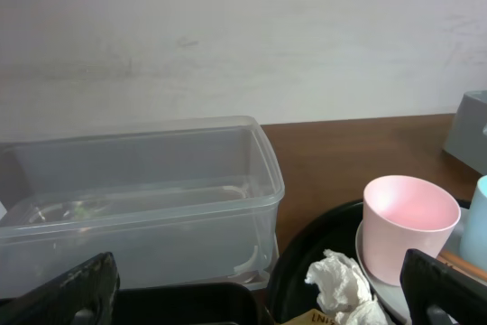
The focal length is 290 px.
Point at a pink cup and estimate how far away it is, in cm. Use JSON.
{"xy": [410, 208], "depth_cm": 28.7}
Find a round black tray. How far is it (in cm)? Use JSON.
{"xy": [328, 234], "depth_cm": 33.8}
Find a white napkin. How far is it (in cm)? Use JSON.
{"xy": [348, 302], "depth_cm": 24.0}
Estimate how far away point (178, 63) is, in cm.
55.0
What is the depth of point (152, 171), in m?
0.404
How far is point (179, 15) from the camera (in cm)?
51.2
